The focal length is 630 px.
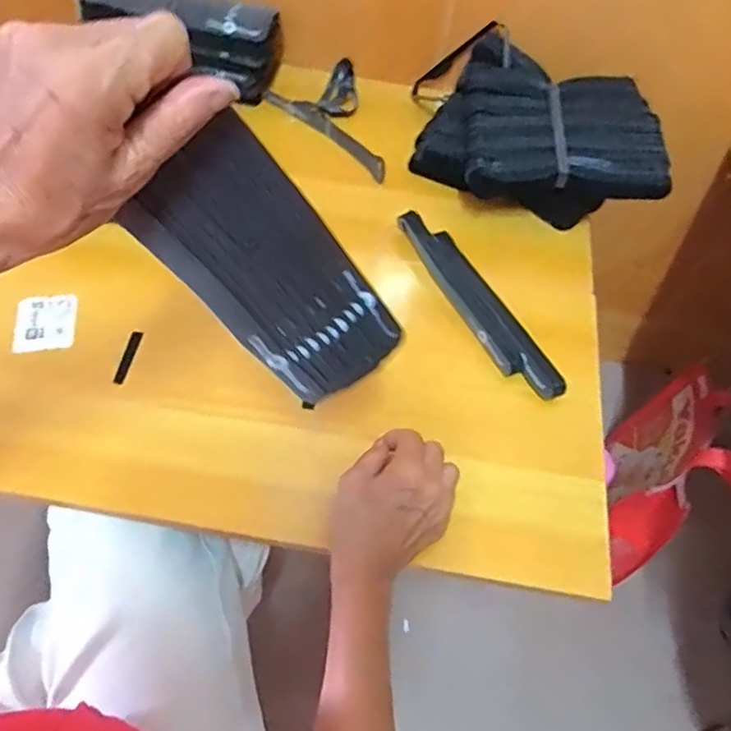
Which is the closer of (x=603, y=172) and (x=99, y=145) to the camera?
(x=99, y=145)

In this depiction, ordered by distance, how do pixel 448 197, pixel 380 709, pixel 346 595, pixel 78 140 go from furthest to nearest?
pixel 448 197 → pixel 346 595 → pixel 380 709 → pixel 78 140

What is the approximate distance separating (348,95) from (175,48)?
22.24 inches

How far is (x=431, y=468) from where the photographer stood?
452mm

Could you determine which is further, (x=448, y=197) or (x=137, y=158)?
(x=448, y=197)

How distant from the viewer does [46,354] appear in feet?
1.761

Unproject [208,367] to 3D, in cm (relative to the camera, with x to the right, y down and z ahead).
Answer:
(-13.7, 0.2, 54.3)

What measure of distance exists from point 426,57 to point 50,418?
1.927ft

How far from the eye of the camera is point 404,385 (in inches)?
21.90

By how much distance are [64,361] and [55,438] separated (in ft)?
0.233

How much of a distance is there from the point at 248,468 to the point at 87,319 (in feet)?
0.668

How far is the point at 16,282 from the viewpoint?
0.555 meters

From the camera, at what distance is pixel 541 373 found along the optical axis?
55.0 cm

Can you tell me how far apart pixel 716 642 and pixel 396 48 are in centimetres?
96.3

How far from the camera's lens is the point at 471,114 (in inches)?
26.17

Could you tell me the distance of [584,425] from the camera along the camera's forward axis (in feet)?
1.735

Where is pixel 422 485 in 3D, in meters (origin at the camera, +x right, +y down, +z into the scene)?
(0.040, 0.084, 0.437)

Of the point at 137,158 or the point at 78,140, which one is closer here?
the point at 78,140

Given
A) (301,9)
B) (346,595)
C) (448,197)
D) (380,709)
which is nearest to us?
(380,709)

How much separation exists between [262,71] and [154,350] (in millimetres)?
373

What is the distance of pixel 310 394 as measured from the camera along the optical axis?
391mm

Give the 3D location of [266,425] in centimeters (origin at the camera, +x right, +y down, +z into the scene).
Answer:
(-8.4, 5.1, 53.2)

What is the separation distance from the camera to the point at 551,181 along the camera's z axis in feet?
2.048
